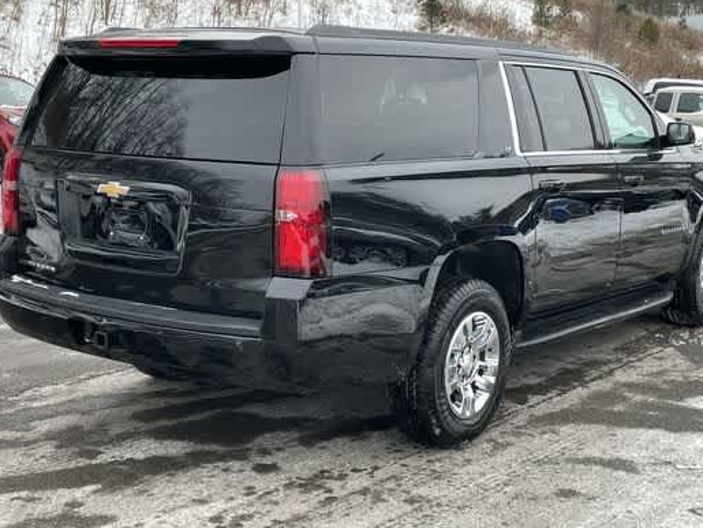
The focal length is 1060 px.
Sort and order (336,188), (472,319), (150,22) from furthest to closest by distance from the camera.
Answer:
(150,22)
(472,319)
(336,188)

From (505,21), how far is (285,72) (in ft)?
137

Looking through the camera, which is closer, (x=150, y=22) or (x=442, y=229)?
(x=442, y=229)

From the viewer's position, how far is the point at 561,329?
5590 mm

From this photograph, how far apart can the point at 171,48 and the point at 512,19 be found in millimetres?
45702

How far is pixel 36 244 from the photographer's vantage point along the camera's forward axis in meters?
4.71

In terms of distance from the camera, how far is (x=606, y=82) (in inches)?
243

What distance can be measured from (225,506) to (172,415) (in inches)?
49.4

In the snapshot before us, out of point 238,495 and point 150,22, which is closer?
point 238,495

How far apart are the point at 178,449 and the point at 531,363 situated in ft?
8.05

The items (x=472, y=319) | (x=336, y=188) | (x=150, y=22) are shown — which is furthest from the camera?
(x=150, y=22)

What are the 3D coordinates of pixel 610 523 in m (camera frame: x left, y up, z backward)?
(-0.97, -0.97, -3.96)

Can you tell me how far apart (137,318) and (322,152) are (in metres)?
1.00

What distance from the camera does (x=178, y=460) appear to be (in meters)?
4.59

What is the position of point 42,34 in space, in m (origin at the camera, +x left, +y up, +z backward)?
(8.27, 6.15, -28.69)

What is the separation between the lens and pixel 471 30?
1750 inches

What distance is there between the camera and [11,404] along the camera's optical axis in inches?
215

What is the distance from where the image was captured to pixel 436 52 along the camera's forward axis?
480 cm

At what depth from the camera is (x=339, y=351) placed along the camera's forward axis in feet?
13.6

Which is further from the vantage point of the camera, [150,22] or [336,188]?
[150,22]

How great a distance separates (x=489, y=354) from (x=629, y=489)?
0.95 metres

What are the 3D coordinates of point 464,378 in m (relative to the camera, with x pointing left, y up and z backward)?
(-0.52, -0.52, -4.84)

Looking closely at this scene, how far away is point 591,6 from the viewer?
54626mm
